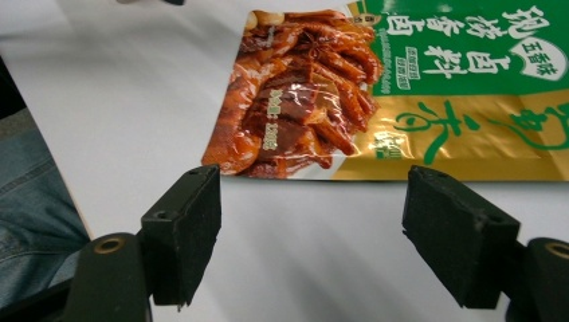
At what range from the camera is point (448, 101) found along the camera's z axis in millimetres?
168

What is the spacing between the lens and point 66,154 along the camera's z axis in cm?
19.3

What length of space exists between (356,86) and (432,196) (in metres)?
0.113

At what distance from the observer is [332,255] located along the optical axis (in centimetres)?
13.3

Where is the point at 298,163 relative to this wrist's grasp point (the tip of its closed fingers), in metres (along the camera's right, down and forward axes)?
(-0.001, -0.005, 0.046)

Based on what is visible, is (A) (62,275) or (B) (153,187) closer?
(B) (153,187)

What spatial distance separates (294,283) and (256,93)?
119 mm

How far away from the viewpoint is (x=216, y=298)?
5.10 inches

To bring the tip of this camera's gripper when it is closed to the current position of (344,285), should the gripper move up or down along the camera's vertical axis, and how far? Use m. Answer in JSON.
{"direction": "down", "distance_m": 0.047}

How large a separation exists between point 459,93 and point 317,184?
0.333 feet

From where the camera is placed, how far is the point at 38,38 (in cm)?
29.1

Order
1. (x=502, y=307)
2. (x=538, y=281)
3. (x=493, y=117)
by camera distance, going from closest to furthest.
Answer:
1. (x=538, y=281)
2. (x=502, y=307)
3. (x=493, y=117)

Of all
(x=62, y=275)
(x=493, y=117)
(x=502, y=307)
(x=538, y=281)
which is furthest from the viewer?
(x=62, y=275)

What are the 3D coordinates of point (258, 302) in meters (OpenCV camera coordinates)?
(-0.011, 0.062, 0.126)

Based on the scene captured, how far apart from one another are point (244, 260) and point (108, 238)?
0.080 metres

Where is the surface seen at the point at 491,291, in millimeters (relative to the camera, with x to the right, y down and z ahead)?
(48, 30, 67)

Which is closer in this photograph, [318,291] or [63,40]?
[318,291]

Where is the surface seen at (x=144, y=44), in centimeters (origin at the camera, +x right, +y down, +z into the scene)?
(-12.4, -10.3, 25.8)

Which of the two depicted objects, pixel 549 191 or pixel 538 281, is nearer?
pixel 538 281

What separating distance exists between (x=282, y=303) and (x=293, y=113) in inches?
4.07

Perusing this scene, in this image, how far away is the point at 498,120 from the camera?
0.515 ft

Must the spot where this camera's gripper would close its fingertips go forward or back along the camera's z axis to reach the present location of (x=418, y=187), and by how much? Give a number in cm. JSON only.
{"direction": "back", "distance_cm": 2.5}

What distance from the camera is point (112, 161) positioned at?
0.185 metres

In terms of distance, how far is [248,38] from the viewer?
9.10 inches

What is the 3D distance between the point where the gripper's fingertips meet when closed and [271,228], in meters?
0.045

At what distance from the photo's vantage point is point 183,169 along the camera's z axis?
173 mm

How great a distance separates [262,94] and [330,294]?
0.124m
